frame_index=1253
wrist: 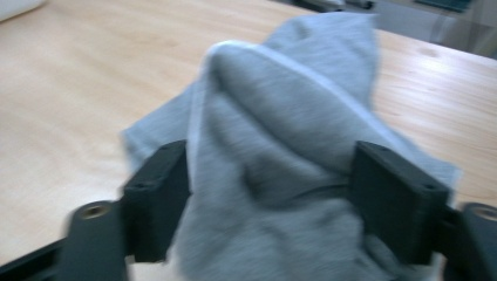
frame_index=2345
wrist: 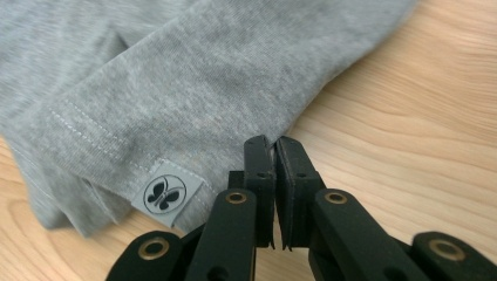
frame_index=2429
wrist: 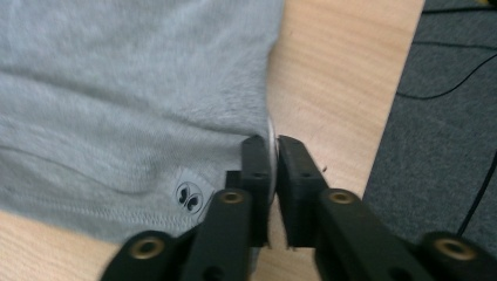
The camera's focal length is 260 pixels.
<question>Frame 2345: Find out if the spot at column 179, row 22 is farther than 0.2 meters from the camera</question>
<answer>No</answer>
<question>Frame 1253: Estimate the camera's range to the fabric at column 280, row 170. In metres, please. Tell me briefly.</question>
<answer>Maybe 0.114 meters.</answer>
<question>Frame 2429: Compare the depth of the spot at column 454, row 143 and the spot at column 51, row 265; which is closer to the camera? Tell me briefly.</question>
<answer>The spot at column 51, row 265, I think.</answer>
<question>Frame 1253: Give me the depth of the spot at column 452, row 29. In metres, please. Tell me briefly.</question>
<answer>1.360 meters.</answer>
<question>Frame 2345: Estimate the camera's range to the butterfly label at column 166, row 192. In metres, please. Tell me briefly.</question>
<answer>Approximately 0.098 meters.</answer>
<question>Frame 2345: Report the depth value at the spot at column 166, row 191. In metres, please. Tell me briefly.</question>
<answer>Estimated at 0.099 meters.</answer>
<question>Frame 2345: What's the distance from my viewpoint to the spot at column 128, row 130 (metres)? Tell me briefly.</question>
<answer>It's roughly 0.108 meters from the lens.</answer>
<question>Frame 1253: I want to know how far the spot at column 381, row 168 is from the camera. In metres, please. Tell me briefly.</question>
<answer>Maybe 0.078 meters.</answer>
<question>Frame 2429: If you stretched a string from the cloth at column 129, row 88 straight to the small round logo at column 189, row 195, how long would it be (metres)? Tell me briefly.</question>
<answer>0.071 meters</answer>
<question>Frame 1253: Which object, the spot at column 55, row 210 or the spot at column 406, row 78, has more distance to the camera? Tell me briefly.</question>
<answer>The spot at column 406, row 78, by depth.</answer>
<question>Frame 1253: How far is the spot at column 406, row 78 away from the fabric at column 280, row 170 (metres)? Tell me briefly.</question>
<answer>Approximately 0.252 meters.</answer>
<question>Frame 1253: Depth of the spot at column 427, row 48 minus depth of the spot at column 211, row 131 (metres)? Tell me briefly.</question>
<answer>It's 0.207 meters deeper.</answer>
